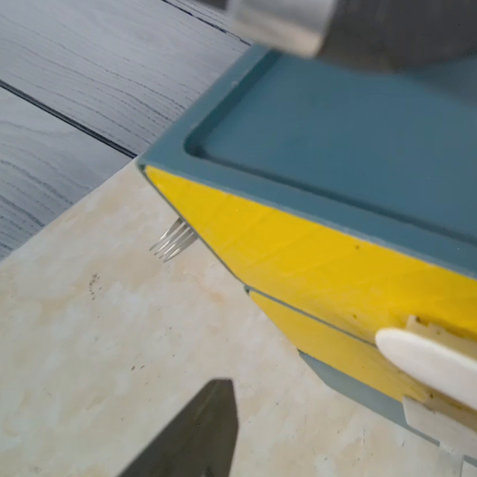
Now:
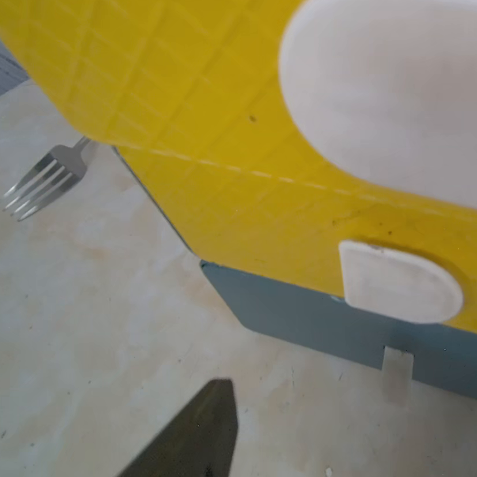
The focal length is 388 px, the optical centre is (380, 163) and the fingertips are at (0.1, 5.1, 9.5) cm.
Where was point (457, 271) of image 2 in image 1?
out of view
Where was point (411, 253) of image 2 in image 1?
[455, 420]
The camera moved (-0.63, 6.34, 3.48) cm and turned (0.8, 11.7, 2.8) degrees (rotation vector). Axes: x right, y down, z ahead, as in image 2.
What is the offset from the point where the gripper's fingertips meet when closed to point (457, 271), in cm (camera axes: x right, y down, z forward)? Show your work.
Match in image 1: out of view, so can't triangulate
Depth ~ 10.3 cm
Right of the camera ~ 2.0 cm
Down from the camera ~ 2.6 cm
Offset = (right, down, depth) - fingertips = (2.0, 2.6, 10.3) - (0.1, 5.1, 9.5) = (1.9, -2.5, 0.8) cm
If I closed now, would that point be between the fingertips? no
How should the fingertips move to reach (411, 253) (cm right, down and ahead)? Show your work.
Match in image 1: (455, 420)
Lens distortion: small, but non-square pixels can throw off triangulation
Depth ~ 10.1 cm
Right of the camera = (x - centre x) * depth / focal length = (411 - 380) * 10.1 / 388 = 0.8 cm
Down from the camera = (y - centre y) * depth / focal length = (253 - 163) * 10.1 / 388 = 2.3 cm
Offset = (right, down, depth) - fingertips = (0.8, 2.3, 10.1) - (0.1, 5.1, 9.5) = (0.7, -2.8, 0.6) cm
If I closed now, would that point be between the fingertips? no
